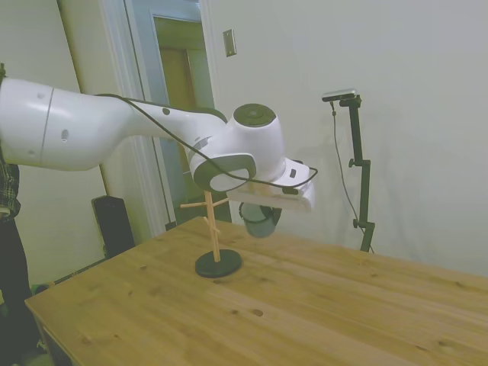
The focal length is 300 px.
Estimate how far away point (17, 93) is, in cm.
35.0
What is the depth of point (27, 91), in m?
0.36
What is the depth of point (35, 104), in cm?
35.4
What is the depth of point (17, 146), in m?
0.35
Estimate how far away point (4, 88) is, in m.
0.35
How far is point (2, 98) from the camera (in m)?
0.34
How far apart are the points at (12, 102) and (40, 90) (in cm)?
3.6
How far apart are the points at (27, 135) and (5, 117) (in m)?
0.03
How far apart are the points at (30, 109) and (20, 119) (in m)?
0.02
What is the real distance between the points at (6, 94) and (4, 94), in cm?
0.2
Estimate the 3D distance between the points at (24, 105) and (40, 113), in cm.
1.7
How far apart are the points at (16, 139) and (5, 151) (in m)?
0.02
